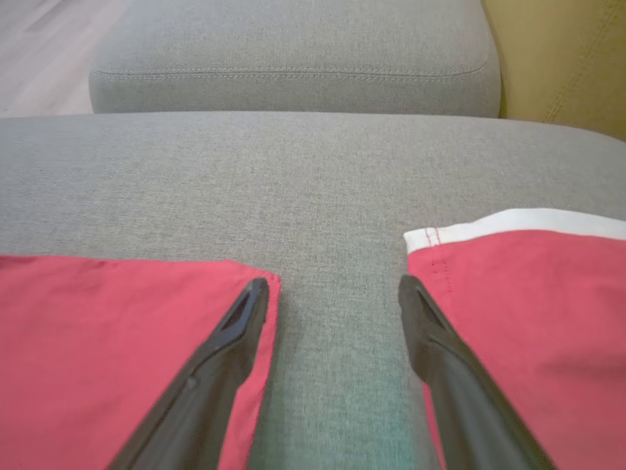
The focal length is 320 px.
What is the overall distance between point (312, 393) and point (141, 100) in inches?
16.82

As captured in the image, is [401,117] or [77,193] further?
[401,117]

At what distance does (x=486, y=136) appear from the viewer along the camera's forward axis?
0.843 feet

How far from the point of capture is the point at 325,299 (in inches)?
6.56

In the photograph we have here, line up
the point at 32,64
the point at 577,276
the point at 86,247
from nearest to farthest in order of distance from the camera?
the point at 577,276, the point at 86,247, the point at 32,64

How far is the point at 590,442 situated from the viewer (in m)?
0.09

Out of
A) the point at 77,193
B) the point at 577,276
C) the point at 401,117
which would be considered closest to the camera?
the point at 577,276

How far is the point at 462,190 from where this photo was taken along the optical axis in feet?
0.70

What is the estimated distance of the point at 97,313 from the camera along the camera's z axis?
6.26 inches

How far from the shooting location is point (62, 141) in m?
0.27

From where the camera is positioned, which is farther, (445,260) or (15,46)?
(15,46)

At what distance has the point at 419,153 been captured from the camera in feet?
0.79

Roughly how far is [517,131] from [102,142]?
0.34 metres

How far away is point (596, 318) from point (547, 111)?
0.34 metres

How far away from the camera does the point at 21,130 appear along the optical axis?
29.3 cm

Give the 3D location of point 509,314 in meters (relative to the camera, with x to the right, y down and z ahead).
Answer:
(0.077, 0.031, 0.119)

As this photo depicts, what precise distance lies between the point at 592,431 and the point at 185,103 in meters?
0.46

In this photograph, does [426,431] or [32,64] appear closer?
[426,431]

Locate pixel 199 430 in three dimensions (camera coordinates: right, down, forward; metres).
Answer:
(-0.022, 0.038, 0.061)

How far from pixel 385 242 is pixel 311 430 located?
106 millimetres

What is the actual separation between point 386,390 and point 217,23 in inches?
18.01

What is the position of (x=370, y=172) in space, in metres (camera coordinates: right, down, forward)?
(0.040, -0.043, 0.226)

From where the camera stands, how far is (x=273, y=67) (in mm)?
388
